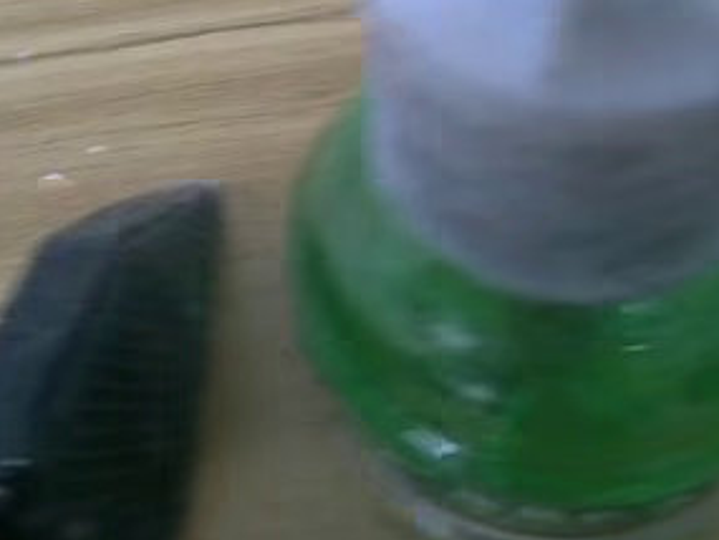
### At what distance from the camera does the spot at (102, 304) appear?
2.9 inches

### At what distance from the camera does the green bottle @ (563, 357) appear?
2.7 inches

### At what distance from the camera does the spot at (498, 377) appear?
2.8 inches

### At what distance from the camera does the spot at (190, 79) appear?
5.0 inches

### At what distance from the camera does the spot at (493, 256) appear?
2.5 inches

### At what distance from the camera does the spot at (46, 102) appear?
5.0 inches

